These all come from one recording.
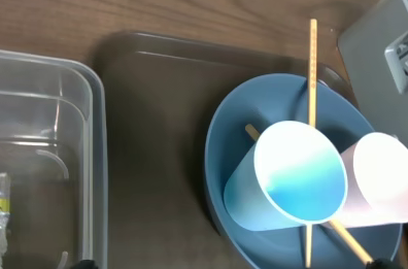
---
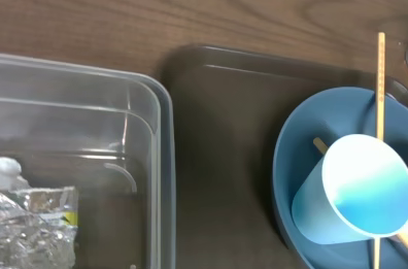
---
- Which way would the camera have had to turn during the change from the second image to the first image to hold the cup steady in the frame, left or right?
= left
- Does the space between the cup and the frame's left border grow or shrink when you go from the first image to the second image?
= grow
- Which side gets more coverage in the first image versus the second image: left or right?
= right
